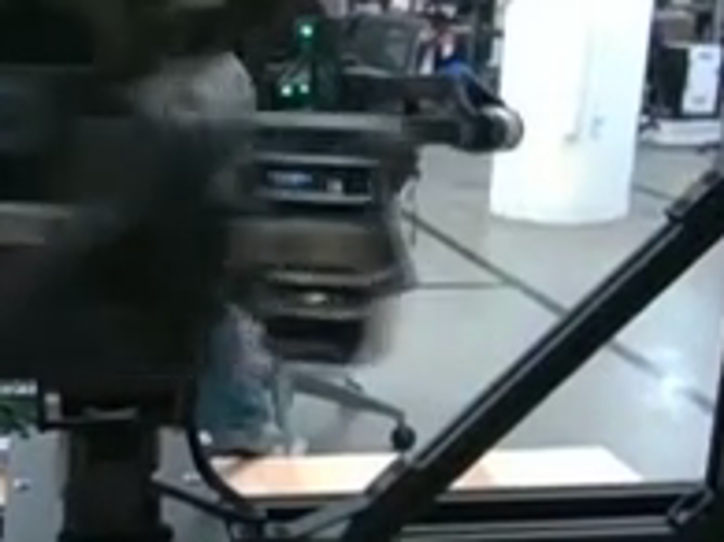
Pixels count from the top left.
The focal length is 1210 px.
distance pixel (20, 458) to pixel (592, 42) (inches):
185.5
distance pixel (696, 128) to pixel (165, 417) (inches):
220.0
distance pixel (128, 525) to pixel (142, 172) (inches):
16.1
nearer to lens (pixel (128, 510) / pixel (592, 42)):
pixel (128, 510)
